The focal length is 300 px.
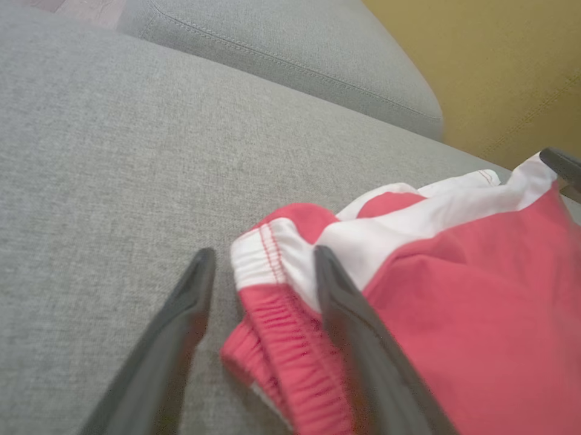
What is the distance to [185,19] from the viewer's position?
0.355 metres

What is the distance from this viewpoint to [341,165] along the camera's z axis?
20.4 cm

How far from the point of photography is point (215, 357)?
0.312ft

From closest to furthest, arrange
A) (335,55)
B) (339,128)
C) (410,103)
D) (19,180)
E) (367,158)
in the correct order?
(19,180) → (367,158) → (339,128) → (335,55) → (410,103)

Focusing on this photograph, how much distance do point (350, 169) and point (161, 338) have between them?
16.7 centimetres

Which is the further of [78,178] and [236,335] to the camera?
[78,178]

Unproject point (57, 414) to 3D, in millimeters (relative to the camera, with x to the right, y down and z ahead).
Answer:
(-62, 53, 69)

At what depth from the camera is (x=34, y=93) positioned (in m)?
0.132

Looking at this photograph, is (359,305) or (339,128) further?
(339,128)

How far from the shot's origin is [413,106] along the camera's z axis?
51.7 cm

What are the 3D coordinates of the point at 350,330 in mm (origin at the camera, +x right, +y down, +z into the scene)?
(15, 29, 75)

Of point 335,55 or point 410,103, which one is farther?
point 410,103

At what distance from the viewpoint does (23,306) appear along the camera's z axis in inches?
3.12

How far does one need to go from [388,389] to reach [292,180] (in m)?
0.124

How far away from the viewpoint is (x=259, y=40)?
15.48 inches

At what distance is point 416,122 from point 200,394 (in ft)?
1.798

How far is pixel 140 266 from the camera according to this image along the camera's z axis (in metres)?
0.102

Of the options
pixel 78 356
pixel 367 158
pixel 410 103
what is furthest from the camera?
pixel 410 103

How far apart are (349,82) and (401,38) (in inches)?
17.59

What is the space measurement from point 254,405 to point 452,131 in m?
0.659

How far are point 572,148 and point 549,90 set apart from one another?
5.23 inches

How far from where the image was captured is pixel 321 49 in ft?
1.447

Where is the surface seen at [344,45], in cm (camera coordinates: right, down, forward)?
(8.3, -26.8, 47.4)
